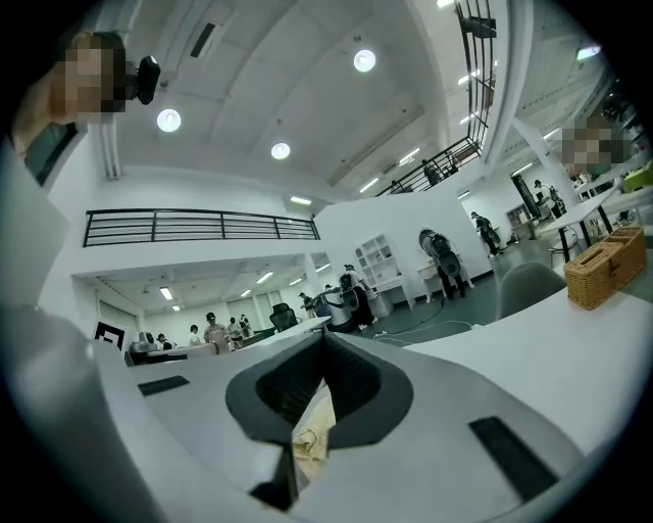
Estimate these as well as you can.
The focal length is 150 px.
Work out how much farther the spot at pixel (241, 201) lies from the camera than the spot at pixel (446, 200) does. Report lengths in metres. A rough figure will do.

Depth difference is 1.0 metres.

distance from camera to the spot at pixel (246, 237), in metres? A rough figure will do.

Its depth is about 3.6 metres.

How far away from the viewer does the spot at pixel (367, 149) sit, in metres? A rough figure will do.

Roughly 5.7 metres.

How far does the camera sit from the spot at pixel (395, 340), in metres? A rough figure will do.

It's roughly 2.0 metres from the lens.

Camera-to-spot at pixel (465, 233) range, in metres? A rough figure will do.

2.7 metres from the camera.

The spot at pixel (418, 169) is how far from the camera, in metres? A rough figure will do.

It's about 4.4 metres away.

